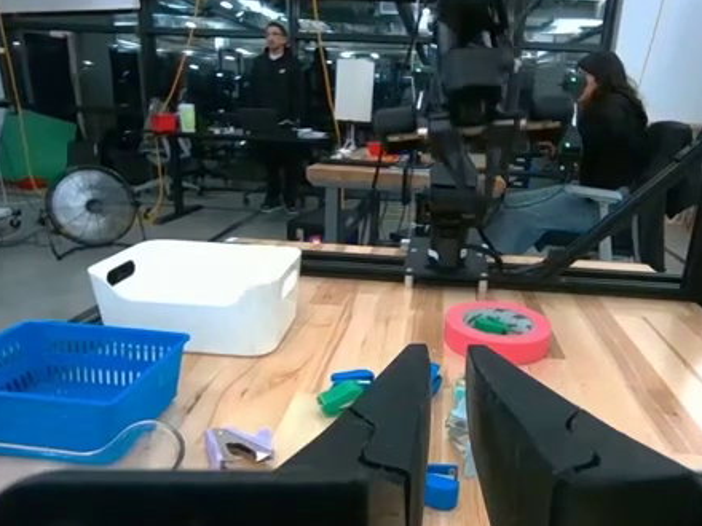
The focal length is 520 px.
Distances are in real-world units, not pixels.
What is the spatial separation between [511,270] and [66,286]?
3.04 metres

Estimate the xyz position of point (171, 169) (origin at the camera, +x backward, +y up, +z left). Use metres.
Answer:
(-4.506, 0.778, 1.488)

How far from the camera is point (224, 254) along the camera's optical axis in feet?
2.08

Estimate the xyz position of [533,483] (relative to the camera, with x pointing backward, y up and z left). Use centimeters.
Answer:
(-6.4, -2.9, -2.4)

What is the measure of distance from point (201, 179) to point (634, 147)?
377.1cm

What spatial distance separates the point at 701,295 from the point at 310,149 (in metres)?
3.87

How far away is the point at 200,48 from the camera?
464.3 centimetres

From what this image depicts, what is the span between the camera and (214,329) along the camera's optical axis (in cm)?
52.5

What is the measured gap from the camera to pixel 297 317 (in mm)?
633

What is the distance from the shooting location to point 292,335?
1.913 feet

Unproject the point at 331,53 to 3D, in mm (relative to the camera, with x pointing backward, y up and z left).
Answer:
(-4605, 1837, 163)

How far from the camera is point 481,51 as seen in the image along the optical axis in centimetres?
45.1

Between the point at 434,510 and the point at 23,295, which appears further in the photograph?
the point at 23,295

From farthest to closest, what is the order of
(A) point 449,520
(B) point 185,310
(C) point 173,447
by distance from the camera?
1. (B) point 185,310
2. (C) point 173,447
3. (A) point 449,520

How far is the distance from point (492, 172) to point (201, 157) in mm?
4527

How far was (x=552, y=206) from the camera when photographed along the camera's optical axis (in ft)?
7.31

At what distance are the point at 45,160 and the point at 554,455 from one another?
5546 millimetres

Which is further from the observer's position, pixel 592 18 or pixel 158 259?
pixel 592 18

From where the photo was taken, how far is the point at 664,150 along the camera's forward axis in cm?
199.7

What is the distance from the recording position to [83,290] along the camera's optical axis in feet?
10.08

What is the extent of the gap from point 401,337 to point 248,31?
456.5cm

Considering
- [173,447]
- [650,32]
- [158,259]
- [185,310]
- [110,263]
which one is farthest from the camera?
[650,32]

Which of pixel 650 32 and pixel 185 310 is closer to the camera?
pixel 185 310
